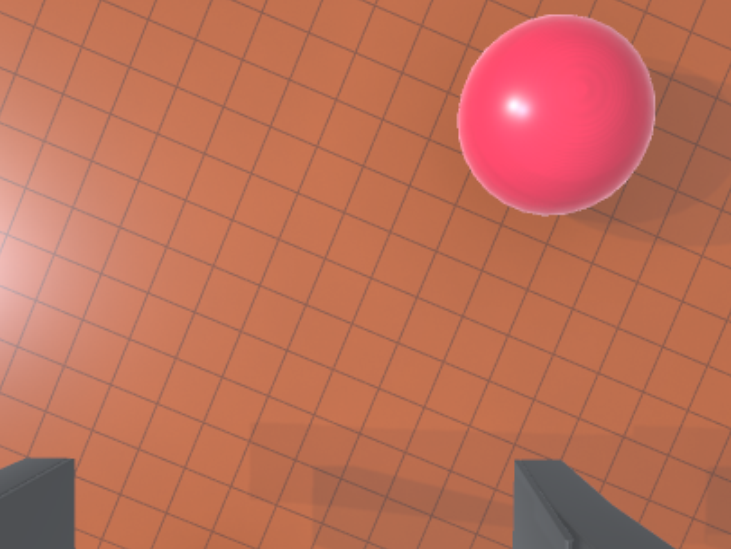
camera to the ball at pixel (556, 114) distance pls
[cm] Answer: 12.5 centimetres
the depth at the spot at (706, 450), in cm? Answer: 16.7 centimetres
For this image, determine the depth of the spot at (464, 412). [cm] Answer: 17.2 centimetres
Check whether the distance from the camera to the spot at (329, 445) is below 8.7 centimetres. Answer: No
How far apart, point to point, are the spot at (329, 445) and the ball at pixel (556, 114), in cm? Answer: 11.0 centimetres
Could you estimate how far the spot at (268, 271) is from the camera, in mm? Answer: 176 millimetres
